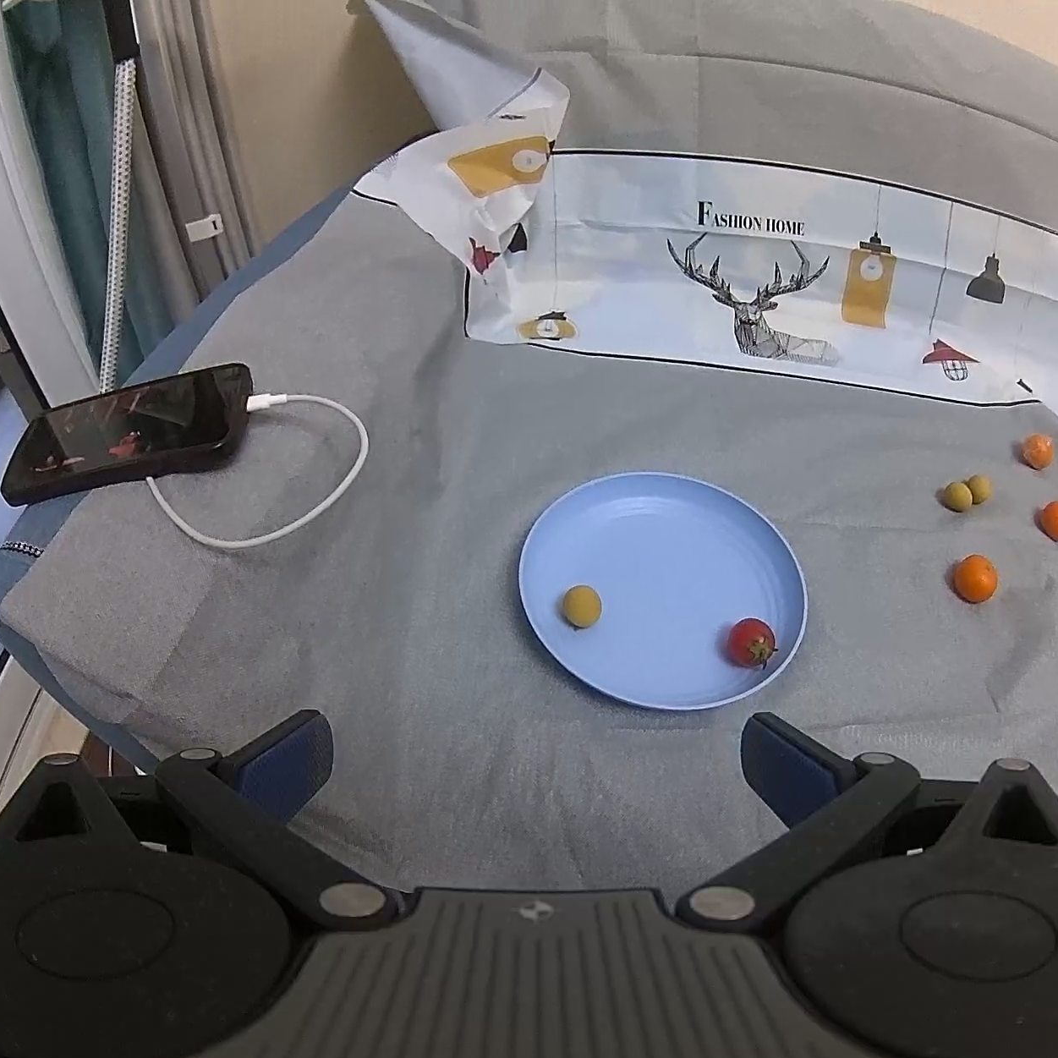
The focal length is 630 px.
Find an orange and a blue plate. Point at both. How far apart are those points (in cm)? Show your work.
Orange: at (974, 574), depth ~ 41.1 cm
Blue plate: at (678, 559), depth ~ 44.3 cm
Offset across the image ~ 24.3 cm
Depth offset = 44.3 - 41.1 = 3.2 cm
Distance = sqrt(offset across the image**2 + depth offset**2) = sqrt(24.3**2 + 3.2**2) = 24.5 cm
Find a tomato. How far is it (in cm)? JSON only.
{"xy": [749, 639], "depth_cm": 37.8}
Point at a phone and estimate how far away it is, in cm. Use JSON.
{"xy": [185, 421], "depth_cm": 29.1}
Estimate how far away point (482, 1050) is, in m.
0.040
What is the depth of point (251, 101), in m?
0.713
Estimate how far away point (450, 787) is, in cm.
34.5
